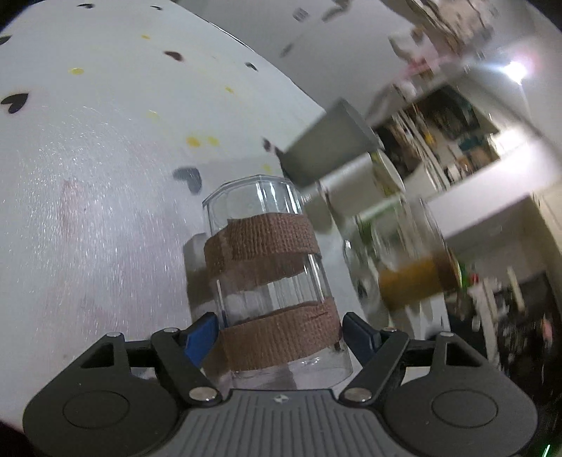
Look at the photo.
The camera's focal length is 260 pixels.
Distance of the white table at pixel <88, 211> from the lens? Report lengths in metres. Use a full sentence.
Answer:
From the lens, the white table at pixel <88, 211> is about 0.135 m away.
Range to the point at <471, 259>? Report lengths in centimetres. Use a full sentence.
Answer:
From the viewpoint of this photo, the point at <471, 259> is 171.3 cm away.
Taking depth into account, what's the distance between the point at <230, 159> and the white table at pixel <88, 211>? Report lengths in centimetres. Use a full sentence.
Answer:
In the real scene, the point at <230, 159> and the white table at pixel <88, 211> are separated by 15.6 cm, point to point.
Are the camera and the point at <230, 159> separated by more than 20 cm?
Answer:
Yes.
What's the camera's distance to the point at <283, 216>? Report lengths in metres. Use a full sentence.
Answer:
In this image, the depth of the point at <283, 216> is roughly 0.134 m.
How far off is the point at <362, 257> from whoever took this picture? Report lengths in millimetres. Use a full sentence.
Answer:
The distance between the lens and the point at <362, 257> is 344 mm.
